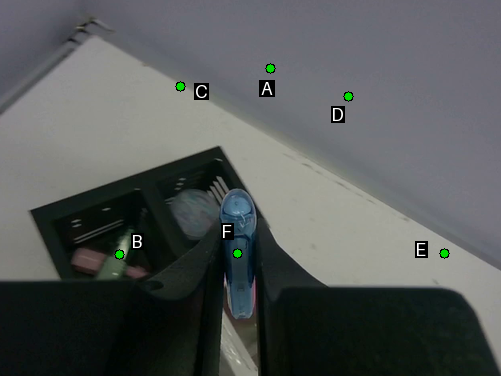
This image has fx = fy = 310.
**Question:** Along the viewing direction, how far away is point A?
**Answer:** 50.2 cm.

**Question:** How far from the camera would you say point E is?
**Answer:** 60.9 cm.

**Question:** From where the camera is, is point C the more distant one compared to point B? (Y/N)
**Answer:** Y.

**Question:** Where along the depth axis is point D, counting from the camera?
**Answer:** 49.3 cm.

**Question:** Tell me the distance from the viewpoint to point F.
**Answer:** 11.8 cm.

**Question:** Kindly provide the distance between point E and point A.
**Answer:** 49.3 cm.

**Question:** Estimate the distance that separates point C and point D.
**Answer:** 28.1 cm.

